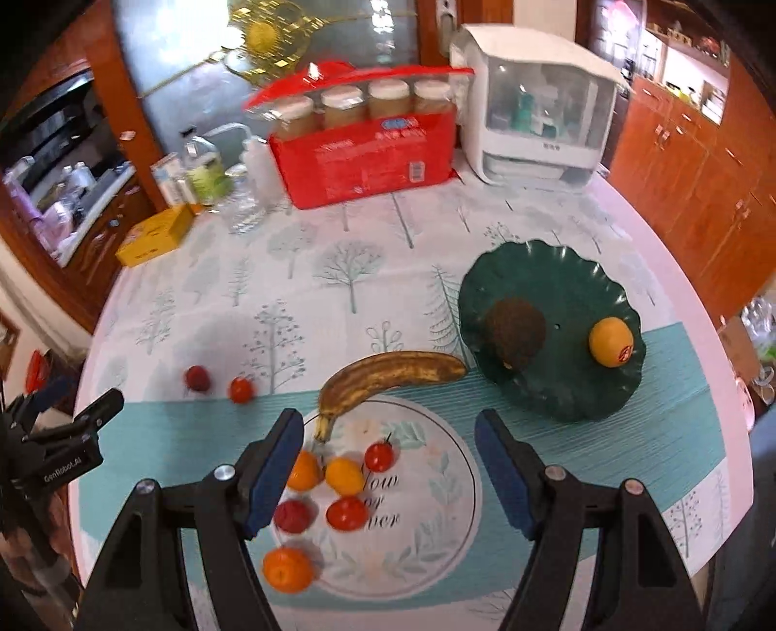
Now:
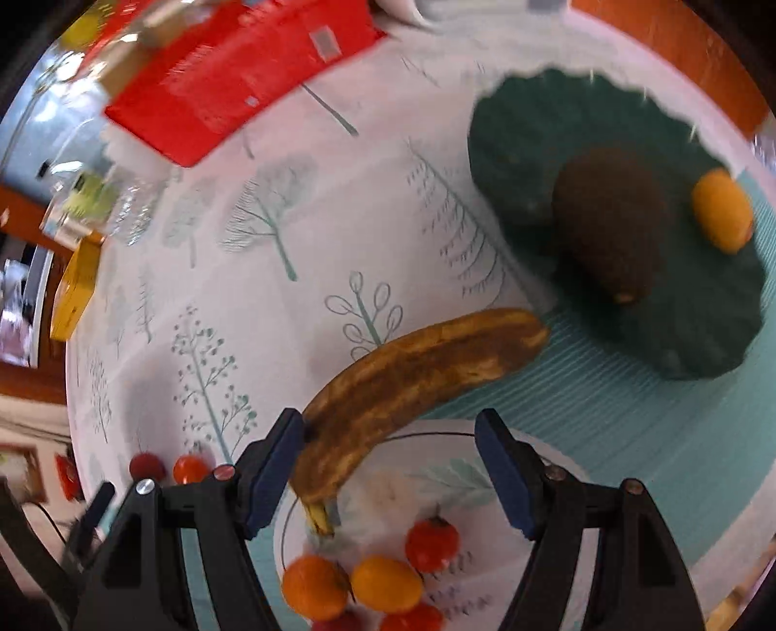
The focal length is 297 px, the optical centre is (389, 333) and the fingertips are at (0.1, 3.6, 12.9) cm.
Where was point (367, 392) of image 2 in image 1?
[379, 365]
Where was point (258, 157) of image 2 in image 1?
[351, 232]
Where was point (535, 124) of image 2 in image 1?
[506, 273]
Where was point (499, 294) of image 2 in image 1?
[451, 352]
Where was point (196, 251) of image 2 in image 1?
[293, 269]
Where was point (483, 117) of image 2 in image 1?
[478, 265]
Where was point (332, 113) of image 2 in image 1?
[403, 225]
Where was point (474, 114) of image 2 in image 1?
[476, 261]
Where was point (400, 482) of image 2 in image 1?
[374, 423]
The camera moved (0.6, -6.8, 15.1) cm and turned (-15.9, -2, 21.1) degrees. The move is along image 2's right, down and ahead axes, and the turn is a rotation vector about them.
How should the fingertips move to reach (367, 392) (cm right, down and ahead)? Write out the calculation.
In image 1: (379, 365)
Lens distortion: small
With the camera's turn undone = (379, 365) rotated by (15.9, 2, -21.1) degrees = (386, 283)
Shift in y = 283 - 392 = -109 px
Pixels from centre = 283 - 333 = -50 px
Depth = (focal length × move down - pixels from centre × move ahead) / shift = (297 × (-6.8) - (-50) × 15.1) / (-109) = (-2019.6 - (-755)) / (-109) = -1264.6 / (-109) = 11.6 cm
Right of the camera = (x - centre x) × depth / focal length = (367 - 389) × 11.6 / 297 = -0.9 cm
Down from the camera = (y - centre y) × depth / focal length = (392 - 333) × 11.6 / 297 = 2.3 cm
Offset = (right, down, depth) - fingertips = (-0.9, 2.3, 11.6) - (0.1, 3.6, 12.9) = (-1.0, -1.3, -1.3) cm
Between the fingers? maybe
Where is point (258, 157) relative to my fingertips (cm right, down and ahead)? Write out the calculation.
In image 1: (351, 232)
Lens distortion: too large to triangulate
Depth by eye ≈ 21.7 cm
Right of the camera ≈ -12.0 cm
Down from the camera ≈ -16.1 cm
Offset = (right, down, depth) - fingertips = (-12.0, -16.1, 21.7) - (0.1, 3.6, 12.9) = (-12.1, -19.7, 8.8) cm
Between the fingers? no
